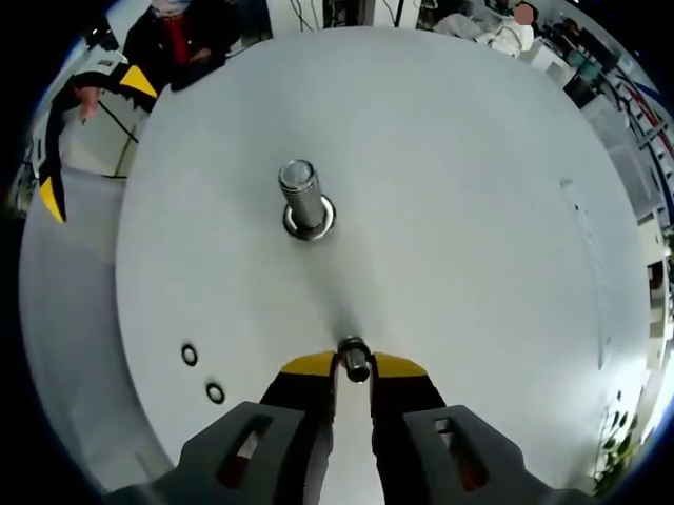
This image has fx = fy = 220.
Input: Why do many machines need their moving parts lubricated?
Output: Lubrication reduces friction, so the parts wear less and stay cooler.
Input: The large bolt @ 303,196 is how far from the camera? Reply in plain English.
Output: Looks like 4.1 in.
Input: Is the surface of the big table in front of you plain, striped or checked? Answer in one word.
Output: Plain
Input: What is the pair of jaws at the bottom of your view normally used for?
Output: Gripping and holding objects
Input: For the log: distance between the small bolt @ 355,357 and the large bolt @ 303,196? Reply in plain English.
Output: Approximately 3.6 in.
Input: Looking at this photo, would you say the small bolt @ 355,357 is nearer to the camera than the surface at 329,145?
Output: Yes.
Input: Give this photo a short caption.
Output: Metal parts on a white table
